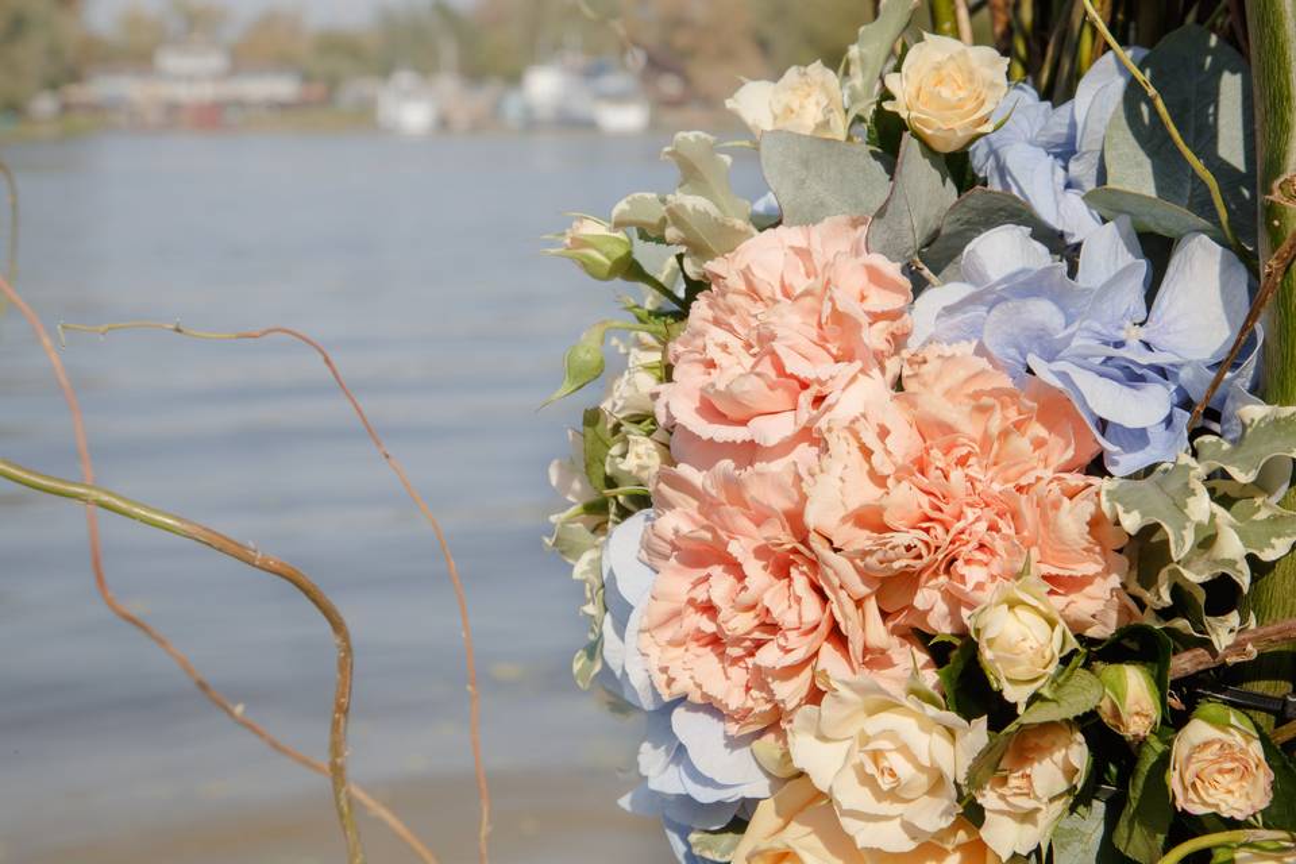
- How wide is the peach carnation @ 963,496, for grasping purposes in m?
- 0.070 m.
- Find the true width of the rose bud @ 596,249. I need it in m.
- 0.013 m.
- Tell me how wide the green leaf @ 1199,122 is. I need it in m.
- 0.042 m.
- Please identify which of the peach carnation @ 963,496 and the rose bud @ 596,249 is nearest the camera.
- The peach carnation.
